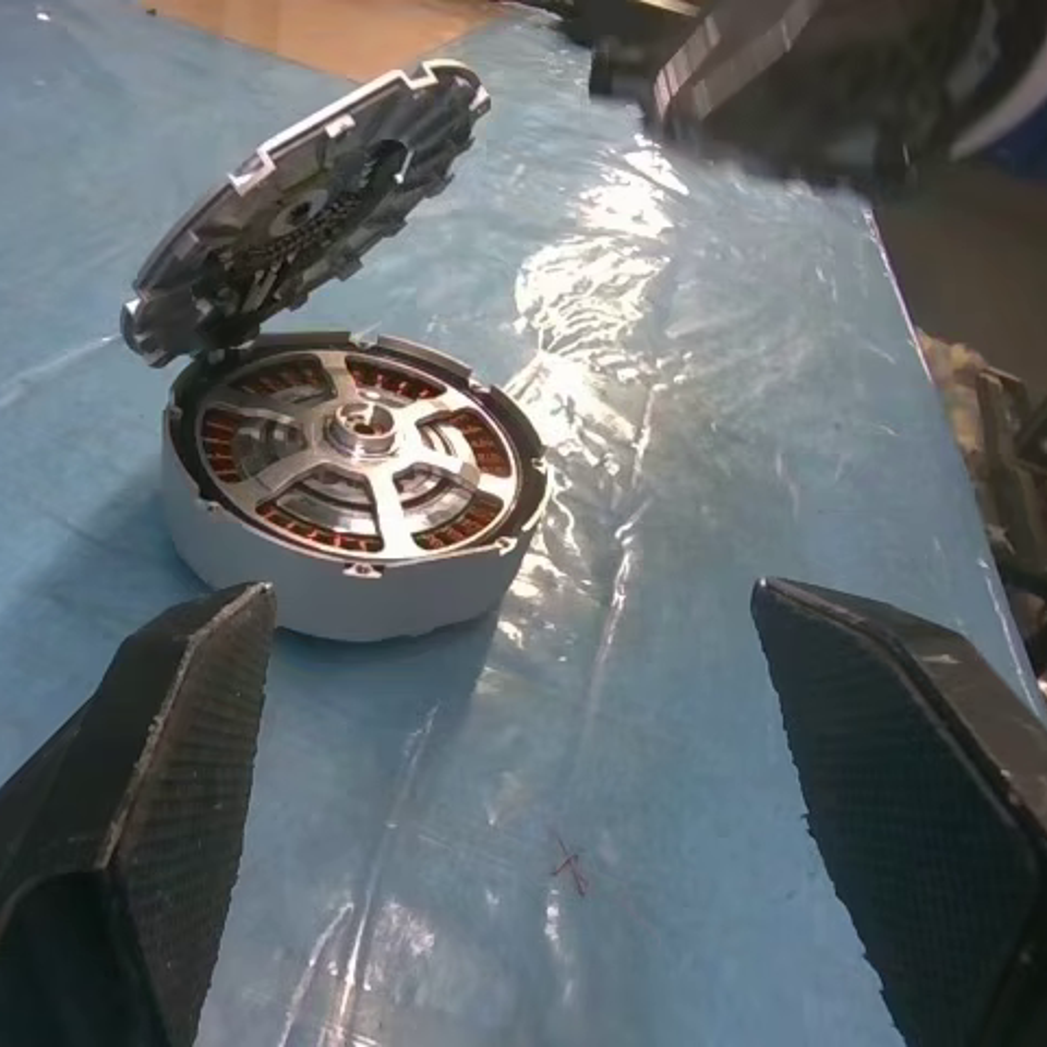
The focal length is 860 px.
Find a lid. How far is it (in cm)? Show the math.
Pixel: (332, 186)
Edges: (144, 358), (463, 67)
Size in the image = √((463 - 144)² + (358 - 67)²) = 432 px
Physical size ≈ 9.3 cm
Distance from the camera = focal length · physical size / size in the image = 860 · 9.3 / 432 = 18.5 cm
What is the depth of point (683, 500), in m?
0.27
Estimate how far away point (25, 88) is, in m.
0.42
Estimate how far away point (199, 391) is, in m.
0.20
